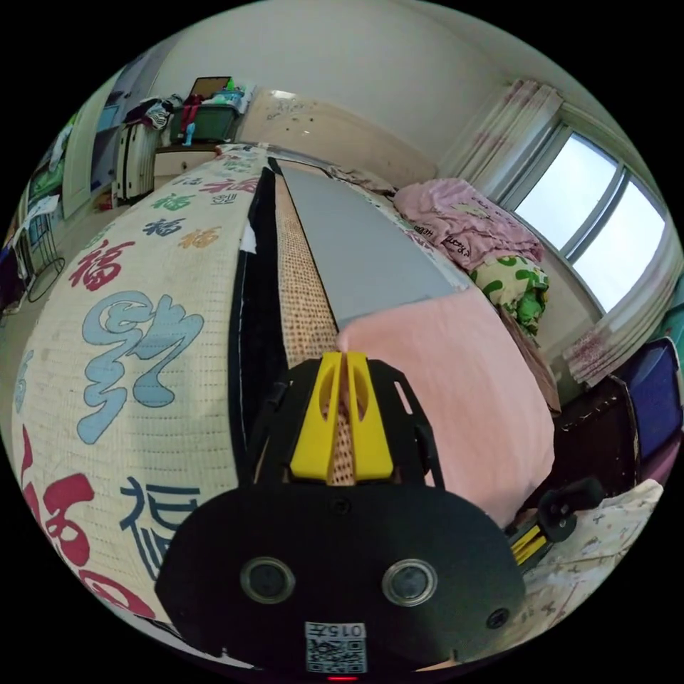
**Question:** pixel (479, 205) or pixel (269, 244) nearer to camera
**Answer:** pixel (269, 244)

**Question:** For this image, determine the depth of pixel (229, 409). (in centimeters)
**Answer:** 18.4

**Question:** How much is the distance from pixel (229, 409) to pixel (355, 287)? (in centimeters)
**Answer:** 30.0

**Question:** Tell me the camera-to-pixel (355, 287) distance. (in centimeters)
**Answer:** 37.5

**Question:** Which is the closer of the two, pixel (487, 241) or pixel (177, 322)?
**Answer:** pixel (177, 322)

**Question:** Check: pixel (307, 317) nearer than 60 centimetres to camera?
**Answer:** yes

